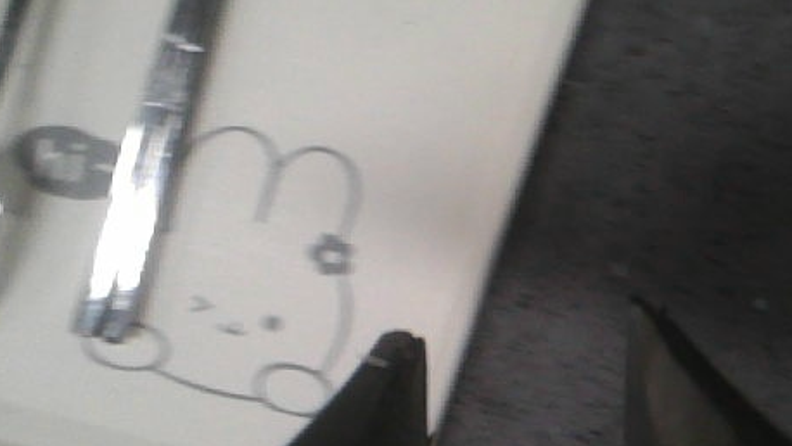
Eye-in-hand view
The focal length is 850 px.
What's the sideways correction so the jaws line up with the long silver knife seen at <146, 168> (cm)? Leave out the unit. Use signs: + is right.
-10.0
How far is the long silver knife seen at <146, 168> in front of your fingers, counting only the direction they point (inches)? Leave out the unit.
4.3
